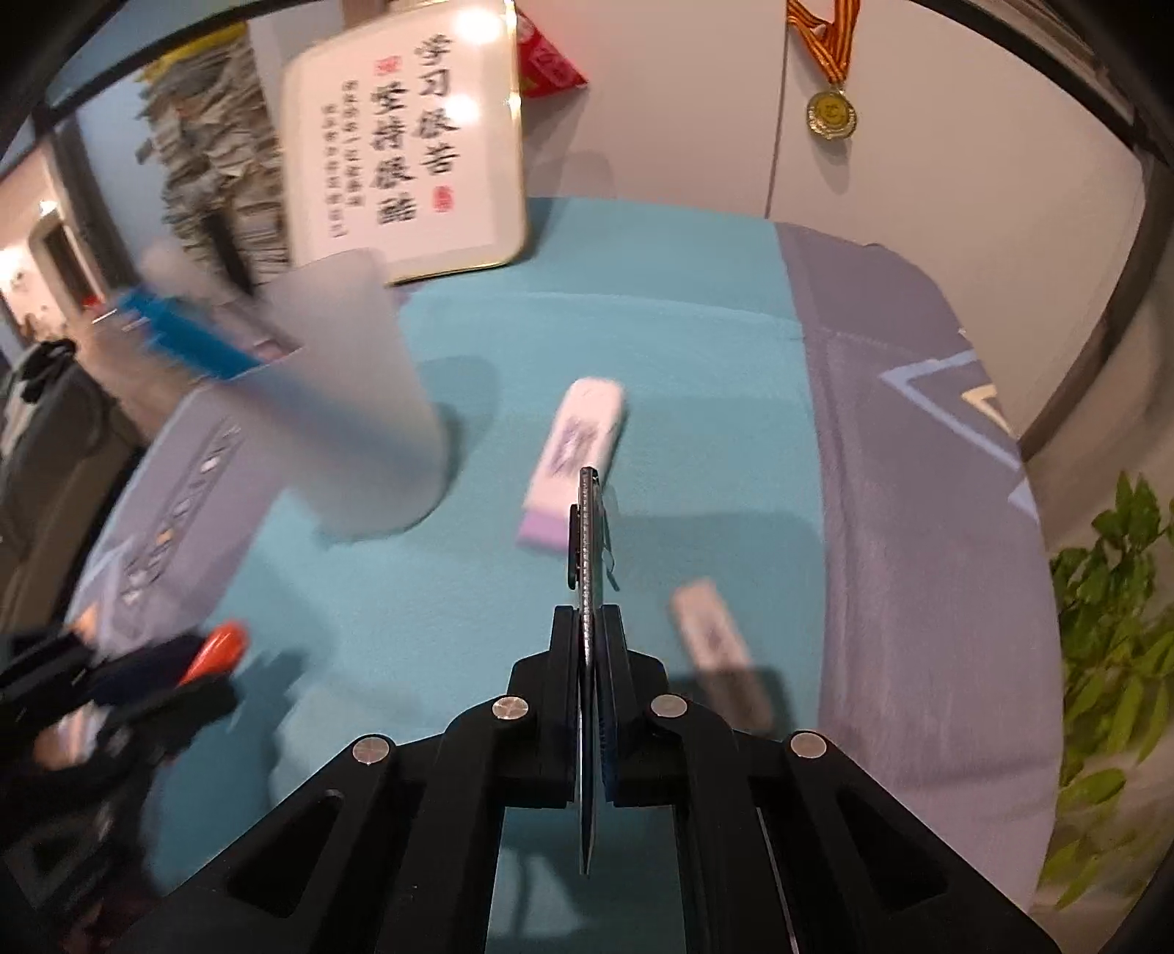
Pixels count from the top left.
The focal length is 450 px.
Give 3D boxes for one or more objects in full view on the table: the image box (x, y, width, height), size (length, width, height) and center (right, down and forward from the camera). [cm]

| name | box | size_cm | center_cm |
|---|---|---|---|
| white eraser | [517, 378, 107, 173] | [7.2, 2.5, 1.9] | [-0.4, -0.5, 17.5] |

